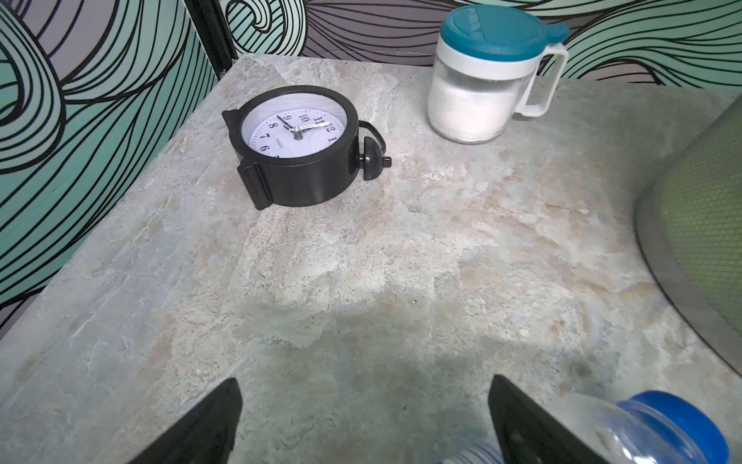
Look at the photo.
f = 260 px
(1) Move the jaws to point at the black alarm clock at (295, 128): how far each way, in centimetres?
Solution: Left 6 centimeters; up 7 centimeters.
(2) whats the distance gripper tips -> the white jar at (496, 42)
Report lengths in centimetres.
Solution: Roughly 24 centimeters.
(3) How far to go forward till I'm level with the black alarm clock at (295, 128), in centimetres?
Solution: Roughly 18 centimeters.
